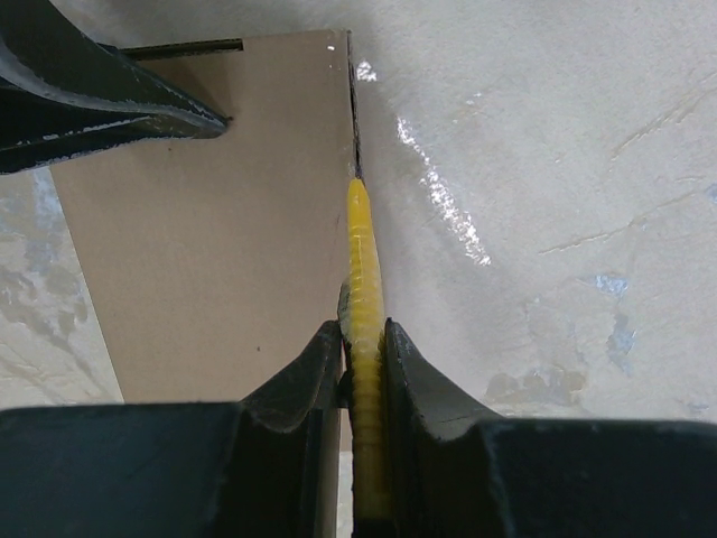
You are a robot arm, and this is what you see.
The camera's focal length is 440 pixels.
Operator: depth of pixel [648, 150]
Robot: about 21.3 centimeters
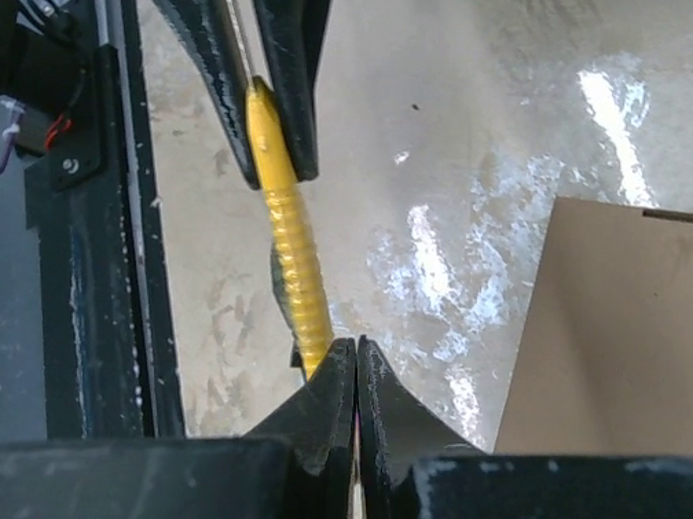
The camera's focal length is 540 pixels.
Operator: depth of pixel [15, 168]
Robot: about 56.3 centimeters
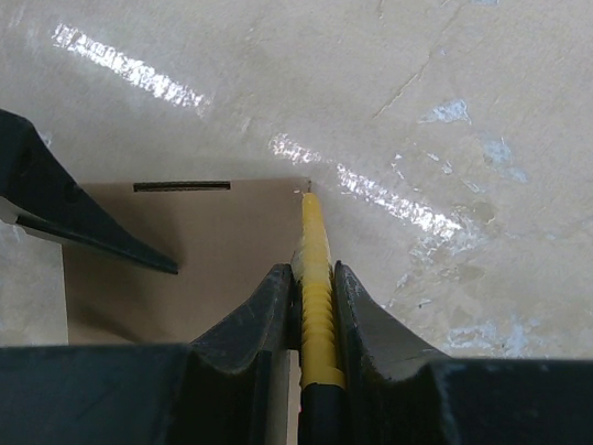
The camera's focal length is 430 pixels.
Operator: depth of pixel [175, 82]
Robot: about 25.3 centimeters
